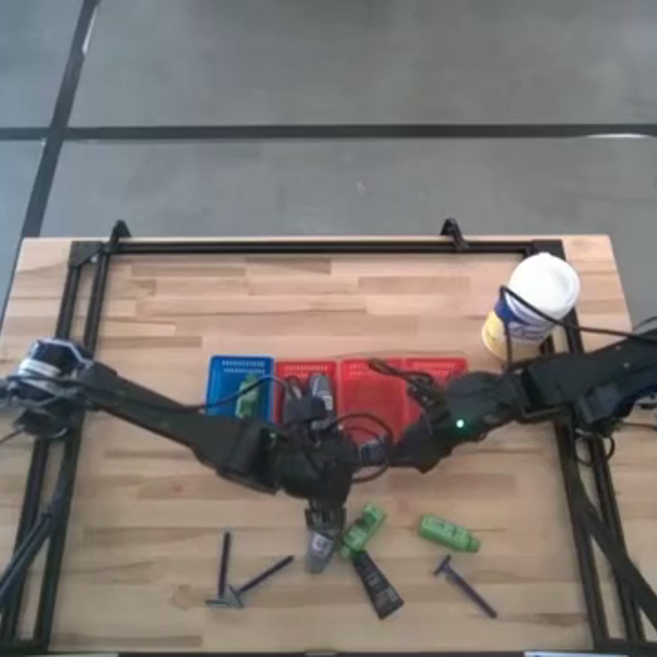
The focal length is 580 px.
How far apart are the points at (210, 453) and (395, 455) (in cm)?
27.4
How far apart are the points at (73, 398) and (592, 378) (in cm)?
61.3
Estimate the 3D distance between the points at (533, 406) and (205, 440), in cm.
41.3
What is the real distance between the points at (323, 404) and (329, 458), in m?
0.16
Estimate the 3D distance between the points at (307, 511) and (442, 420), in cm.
22.4
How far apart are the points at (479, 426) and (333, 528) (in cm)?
23.7
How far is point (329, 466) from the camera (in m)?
0.68
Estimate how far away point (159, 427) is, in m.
0.66
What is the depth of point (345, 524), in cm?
78.2
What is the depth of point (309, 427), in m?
0.83
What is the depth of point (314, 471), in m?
0.66
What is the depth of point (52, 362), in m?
0.69
